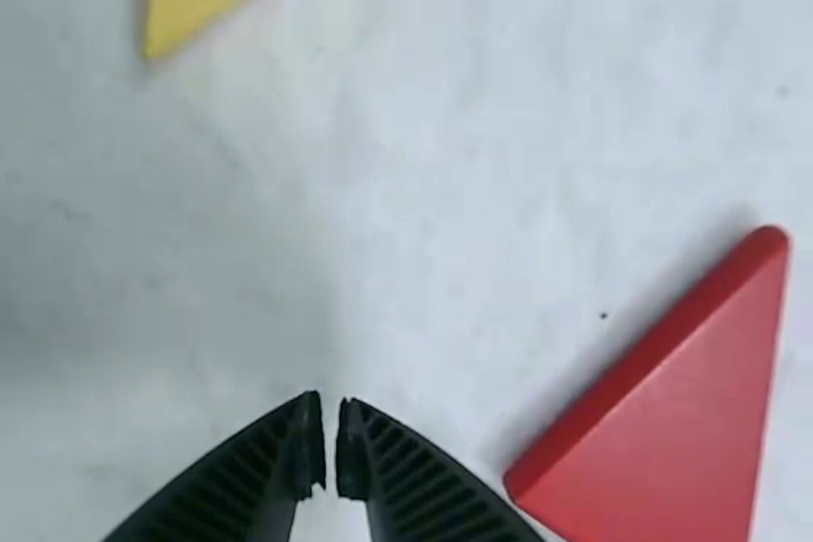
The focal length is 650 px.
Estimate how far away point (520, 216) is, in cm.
11.1
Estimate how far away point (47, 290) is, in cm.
11.9
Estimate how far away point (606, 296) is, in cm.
11.6
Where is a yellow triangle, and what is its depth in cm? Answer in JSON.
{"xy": [192, 6], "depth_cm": 9.4}
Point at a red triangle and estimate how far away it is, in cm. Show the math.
Pixel: (668, 471)
Endpoints: (564, 409), (763, 439)
Size in the image = √((763 - 564)² + (439 - 409)²) = 201 px
True size ≈ 3.6 cm
Distance = focal length × true size / size in the image = 650 × 3.6 / 201 = 11.6 cm
